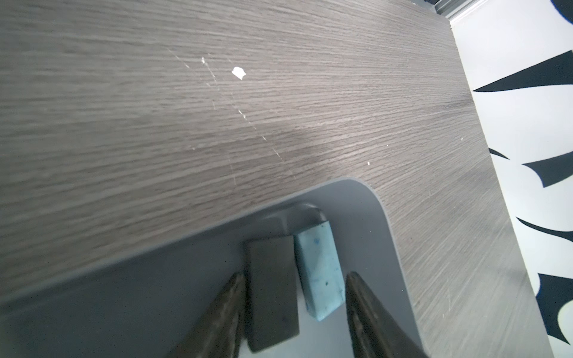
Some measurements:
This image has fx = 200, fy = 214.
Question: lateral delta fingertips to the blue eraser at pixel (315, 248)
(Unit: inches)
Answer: About 0.5in to the right.

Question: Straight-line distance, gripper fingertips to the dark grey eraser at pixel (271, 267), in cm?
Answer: 1.4cm away.

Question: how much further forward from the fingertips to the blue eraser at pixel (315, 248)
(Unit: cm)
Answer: Estimated 1.5cm.

